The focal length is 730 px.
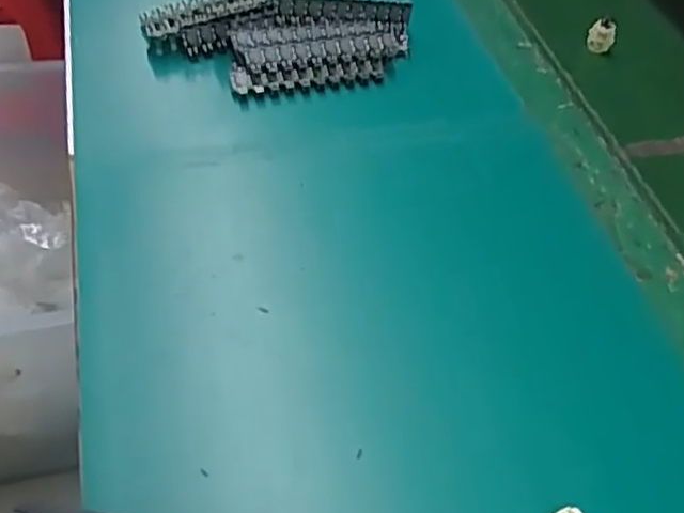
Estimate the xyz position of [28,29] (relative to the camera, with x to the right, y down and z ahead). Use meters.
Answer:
(-0.625, -0.453, 1.450)

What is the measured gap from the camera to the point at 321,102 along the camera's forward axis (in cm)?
50.3

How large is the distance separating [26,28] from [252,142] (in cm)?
120.2

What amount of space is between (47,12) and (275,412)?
121.1 cm

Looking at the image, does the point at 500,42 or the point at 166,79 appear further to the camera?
the point at 500,42

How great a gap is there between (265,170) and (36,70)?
28.74 inches

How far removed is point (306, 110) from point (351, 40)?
0.066 meters

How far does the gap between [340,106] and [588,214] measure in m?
0.180

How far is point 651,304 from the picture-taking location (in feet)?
1.347

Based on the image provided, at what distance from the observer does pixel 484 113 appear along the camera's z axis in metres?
0.493

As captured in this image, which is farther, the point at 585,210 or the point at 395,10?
the point at 395,10

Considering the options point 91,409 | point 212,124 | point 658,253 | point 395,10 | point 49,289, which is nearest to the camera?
point 91,409

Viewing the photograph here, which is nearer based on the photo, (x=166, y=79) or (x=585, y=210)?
(x=585, y=210)

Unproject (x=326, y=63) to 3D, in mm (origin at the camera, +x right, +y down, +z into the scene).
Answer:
(-11, -135, 507)

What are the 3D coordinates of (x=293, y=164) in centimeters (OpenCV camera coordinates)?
(-3.0, -5.8, 45.5)

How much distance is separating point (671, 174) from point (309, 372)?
32.7 centimetres

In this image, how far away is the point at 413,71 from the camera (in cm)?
52.4

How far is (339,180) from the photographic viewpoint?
0.446 metres

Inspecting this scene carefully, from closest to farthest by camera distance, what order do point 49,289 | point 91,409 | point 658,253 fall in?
point 91,409 < point 658,253 < point 49,289

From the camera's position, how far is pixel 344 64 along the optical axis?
0.510 m

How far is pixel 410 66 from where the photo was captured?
0.529 metres

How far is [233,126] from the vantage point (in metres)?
0.483

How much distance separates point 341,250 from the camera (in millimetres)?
427
